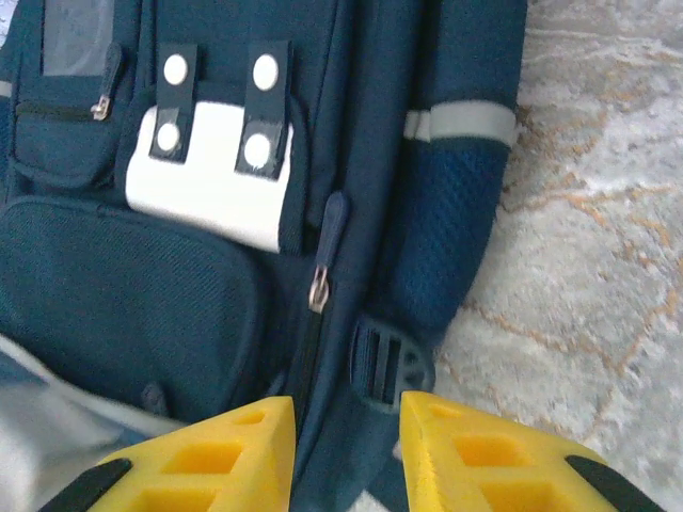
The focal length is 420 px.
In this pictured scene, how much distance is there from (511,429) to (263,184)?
137 millimetres

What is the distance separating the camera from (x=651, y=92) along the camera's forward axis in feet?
0.483

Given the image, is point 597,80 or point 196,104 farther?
point 196,104

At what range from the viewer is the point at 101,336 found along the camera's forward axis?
0.739 ft

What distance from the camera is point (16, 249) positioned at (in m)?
0.251

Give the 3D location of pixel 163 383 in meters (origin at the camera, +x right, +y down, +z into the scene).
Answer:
(-0.090, 0.064, 0.207)

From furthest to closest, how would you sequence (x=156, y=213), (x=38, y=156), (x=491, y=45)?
(x=38, y=156)
(x=156, y=213)
(x=491, y=45)

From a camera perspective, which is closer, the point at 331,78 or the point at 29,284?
the point at 331,78

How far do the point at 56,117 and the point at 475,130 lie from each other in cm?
27.0

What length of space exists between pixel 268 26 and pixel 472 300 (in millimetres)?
149

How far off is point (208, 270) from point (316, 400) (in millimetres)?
75

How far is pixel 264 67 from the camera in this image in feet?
0.574

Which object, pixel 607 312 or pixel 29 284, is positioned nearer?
pixel 607 312

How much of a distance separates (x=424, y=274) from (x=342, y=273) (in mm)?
33

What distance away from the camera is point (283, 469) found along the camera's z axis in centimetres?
8.0

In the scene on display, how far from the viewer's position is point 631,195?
5.87 inches

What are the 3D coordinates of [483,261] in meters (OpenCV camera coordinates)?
(0.059, 0.003, 0.176)

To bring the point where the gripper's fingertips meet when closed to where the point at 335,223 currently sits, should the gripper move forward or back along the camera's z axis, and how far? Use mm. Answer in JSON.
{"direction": "forward", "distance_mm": 67}

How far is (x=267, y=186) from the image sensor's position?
17.6 cm

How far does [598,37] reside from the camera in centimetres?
15.7

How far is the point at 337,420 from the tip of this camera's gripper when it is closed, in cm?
8.7

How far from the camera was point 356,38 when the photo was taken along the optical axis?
164 millimetres

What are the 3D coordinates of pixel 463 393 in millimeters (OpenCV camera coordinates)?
(51, 59, 178)

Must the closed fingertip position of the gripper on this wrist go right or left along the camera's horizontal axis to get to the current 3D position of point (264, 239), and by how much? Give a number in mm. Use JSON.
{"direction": "left", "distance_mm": 35}

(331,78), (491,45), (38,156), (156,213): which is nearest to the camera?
(491,45)

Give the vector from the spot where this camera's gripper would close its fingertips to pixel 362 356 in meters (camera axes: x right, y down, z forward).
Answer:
(0.006, 0.002, 0.063)
